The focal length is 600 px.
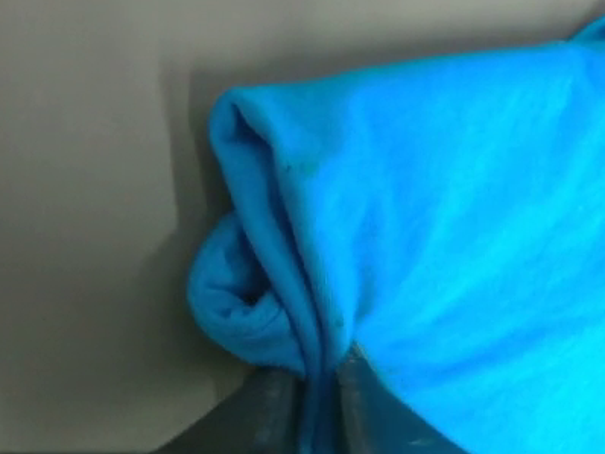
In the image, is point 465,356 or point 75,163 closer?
point 75,163

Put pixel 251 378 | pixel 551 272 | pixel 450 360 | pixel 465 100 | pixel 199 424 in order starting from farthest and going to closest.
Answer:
1. pixel 551 272
2. pixel 450 360
3. pixel 465 100
4. pixel 251 378
5. pixel 199 424

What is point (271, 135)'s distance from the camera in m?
0.117

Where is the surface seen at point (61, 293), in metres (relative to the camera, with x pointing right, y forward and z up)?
(-0.045, 0.110, -0.013)

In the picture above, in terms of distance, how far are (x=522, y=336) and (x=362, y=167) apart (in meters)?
0.092

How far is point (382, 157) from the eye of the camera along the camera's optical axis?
0.134 meters

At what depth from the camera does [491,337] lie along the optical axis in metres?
0.175

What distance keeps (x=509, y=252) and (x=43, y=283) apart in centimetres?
12.5

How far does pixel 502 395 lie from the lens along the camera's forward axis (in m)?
0.184

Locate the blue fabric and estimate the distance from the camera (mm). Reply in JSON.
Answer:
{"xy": [502, 248], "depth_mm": 169}

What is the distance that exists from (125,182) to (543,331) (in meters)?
0.143

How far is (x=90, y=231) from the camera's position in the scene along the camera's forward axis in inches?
4.38

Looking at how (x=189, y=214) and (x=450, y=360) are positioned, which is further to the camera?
(x=450, y=360)

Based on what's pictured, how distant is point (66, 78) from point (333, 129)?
51mm

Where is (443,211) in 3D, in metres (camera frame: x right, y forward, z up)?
(0.035, 0.150, 0.004)

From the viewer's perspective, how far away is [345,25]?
138 millimetres

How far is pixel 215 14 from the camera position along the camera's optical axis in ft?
0.386

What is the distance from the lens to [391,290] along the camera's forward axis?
0.144 metres
